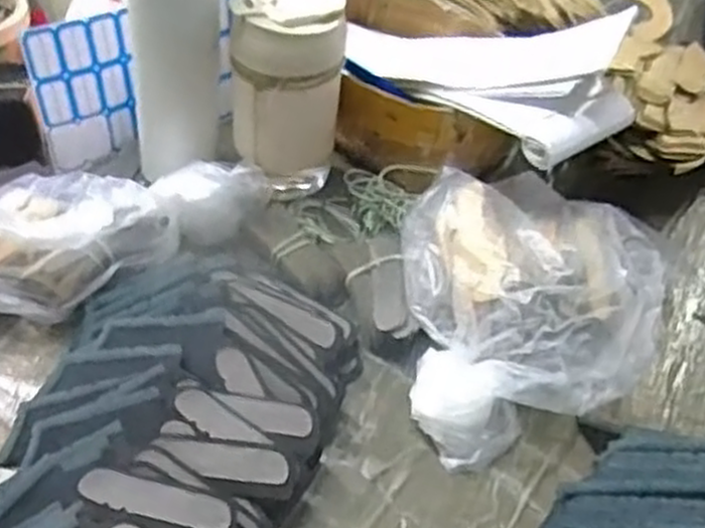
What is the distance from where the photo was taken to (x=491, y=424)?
496 mm

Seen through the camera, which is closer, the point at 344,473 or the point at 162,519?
the point at 162,519

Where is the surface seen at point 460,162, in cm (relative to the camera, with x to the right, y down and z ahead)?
(8.3, -7.9, 64.1)

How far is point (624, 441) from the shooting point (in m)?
0.497

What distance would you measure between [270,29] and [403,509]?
316 millimetres

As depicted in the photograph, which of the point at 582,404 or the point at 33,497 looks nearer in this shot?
the point at 33,497

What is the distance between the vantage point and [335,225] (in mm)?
623

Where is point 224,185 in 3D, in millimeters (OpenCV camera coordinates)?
(-92, -56, 569)

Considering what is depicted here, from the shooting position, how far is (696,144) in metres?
0.655

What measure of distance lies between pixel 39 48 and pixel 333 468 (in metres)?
0.376

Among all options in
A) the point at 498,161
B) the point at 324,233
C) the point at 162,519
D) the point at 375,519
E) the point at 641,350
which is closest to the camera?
the point at 162,519

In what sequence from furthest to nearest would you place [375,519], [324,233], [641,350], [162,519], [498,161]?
1. [498,161]
2. [324,233]
3. [641,350]
4. [375,519]
5. [162,519]

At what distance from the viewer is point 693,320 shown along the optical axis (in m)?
0.584

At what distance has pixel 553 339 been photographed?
485 millimetres

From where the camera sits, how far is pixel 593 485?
18.15 inches

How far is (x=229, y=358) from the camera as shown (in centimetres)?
48.8

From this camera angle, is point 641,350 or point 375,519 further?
point 641,350

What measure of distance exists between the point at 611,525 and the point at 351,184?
1.058ft

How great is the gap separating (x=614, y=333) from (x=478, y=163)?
20.8 cm

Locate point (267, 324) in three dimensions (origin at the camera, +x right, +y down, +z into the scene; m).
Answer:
(-0.054, 0.038, 0.510)

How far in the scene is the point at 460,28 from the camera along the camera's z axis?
27.28 inches

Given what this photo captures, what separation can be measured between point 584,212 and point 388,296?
149 millimetres

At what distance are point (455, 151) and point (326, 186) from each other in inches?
4.11
